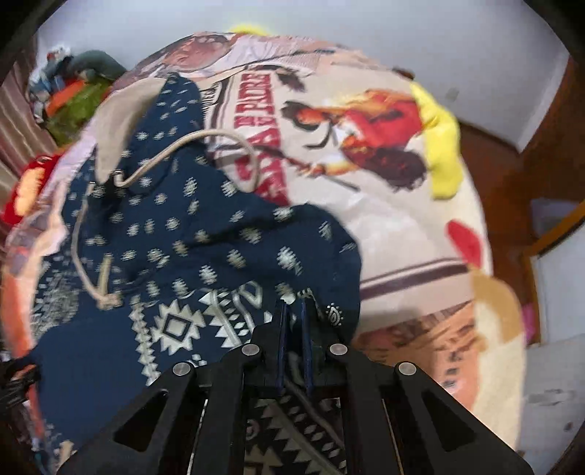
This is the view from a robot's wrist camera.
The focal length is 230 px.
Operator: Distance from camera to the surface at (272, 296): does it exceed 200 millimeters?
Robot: no
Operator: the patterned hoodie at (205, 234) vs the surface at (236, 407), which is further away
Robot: the patterned hoodie at (205, 234)
